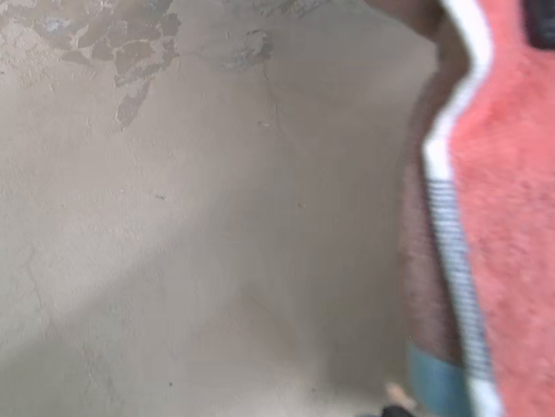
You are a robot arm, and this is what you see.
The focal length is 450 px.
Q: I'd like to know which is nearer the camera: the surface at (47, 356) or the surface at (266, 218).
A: the surface at (47, 356)
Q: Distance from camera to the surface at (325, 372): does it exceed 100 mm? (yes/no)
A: yes
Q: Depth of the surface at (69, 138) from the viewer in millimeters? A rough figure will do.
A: roughly 256 mm
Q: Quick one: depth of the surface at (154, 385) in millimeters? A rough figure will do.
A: roughly 224 mm
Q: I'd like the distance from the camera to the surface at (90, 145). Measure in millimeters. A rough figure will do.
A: roughly 258 mm
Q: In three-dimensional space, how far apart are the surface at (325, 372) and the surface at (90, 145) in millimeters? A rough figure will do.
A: roughly 171 mm
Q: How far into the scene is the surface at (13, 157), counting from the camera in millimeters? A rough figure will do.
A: roughly 245 mm
